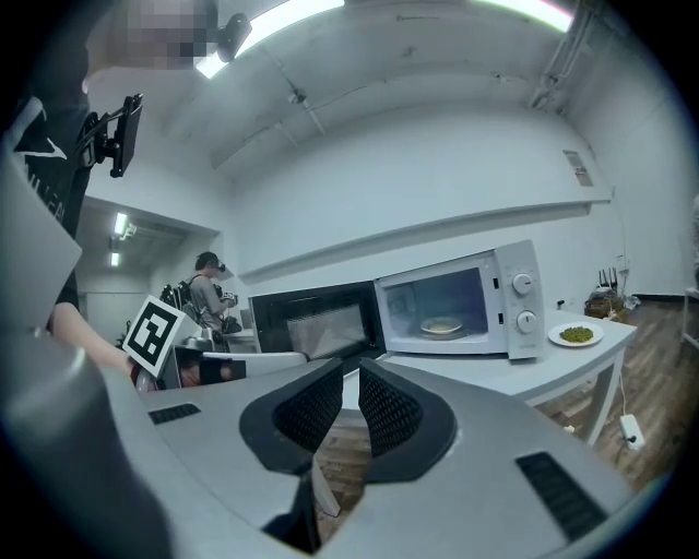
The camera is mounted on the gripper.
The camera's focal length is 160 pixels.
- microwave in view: yes
